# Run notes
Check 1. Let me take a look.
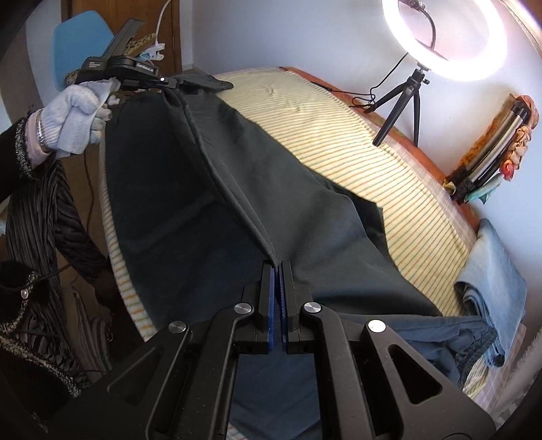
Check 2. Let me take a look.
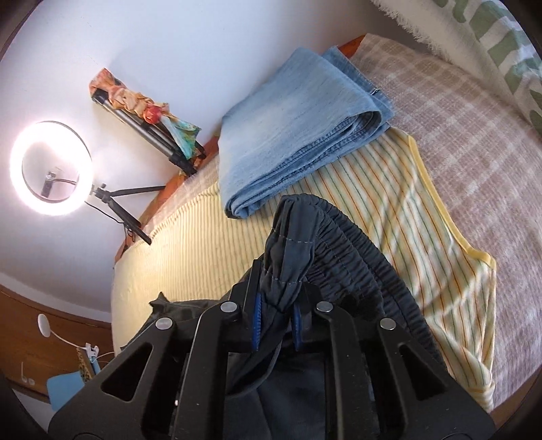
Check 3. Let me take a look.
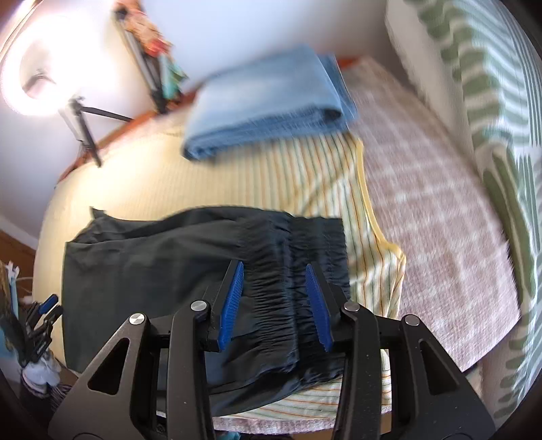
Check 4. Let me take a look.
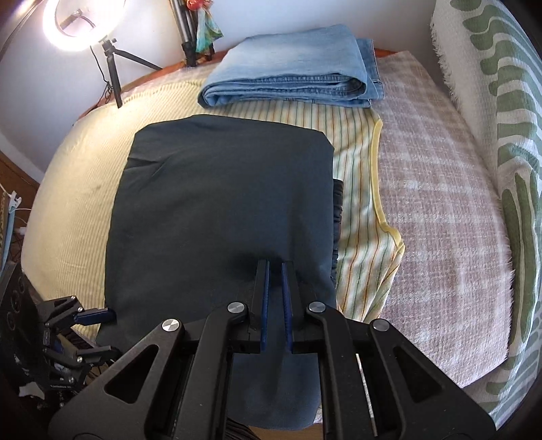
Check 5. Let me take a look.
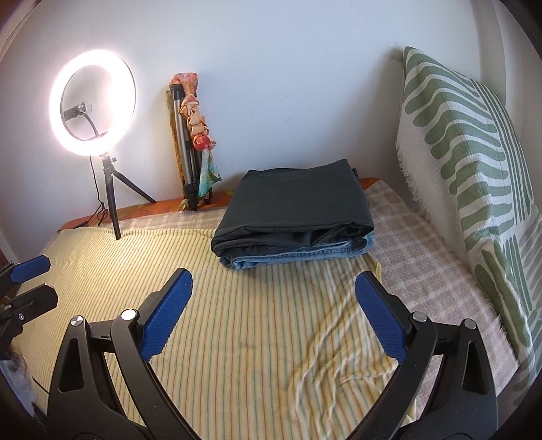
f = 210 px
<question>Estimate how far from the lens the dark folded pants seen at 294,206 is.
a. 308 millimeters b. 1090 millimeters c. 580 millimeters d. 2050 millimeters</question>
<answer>a</answer>
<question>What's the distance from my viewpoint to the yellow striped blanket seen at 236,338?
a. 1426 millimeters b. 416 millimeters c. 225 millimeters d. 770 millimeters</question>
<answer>c</answer>
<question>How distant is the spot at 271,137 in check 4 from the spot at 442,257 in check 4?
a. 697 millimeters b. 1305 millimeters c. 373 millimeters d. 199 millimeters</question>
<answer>d</answer>
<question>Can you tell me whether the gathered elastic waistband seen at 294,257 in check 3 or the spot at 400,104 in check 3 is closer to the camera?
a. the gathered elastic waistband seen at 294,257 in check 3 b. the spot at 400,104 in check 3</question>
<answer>a</answer>
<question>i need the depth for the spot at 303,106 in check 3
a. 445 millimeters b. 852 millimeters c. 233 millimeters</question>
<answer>c</answer>
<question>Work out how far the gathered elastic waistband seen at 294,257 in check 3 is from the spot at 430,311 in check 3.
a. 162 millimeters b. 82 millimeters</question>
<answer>a</answer>
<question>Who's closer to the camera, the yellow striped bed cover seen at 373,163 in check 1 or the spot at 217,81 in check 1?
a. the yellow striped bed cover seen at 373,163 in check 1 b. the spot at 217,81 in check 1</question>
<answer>a</answer>
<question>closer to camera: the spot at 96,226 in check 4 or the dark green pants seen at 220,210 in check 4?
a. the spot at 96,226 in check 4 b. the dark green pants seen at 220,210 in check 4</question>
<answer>b</answer>
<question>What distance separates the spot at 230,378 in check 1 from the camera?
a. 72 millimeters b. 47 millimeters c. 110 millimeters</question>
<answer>b</answer>
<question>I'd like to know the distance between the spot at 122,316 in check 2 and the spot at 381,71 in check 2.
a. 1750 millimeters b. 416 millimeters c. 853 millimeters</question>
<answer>c</answer>
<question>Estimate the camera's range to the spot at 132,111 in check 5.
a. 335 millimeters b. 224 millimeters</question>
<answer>a</answer>
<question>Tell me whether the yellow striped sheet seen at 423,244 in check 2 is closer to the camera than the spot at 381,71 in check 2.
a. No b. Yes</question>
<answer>b</answer>
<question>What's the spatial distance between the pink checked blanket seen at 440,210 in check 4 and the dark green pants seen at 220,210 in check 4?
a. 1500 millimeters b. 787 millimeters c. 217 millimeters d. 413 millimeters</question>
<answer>c</answer>
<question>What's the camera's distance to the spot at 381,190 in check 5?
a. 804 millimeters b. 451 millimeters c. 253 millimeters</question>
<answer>b</answer>
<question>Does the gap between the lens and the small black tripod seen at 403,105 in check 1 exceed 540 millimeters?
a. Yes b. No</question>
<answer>b</answer>
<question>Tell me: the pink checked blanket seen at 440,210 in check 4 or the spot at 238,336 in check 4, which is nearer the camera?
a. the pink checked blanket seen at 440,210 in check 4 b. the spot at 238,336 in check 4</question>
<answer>b</answer>
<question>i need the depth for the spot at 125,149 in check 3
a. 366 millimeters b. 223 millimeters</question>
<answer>a</answer>
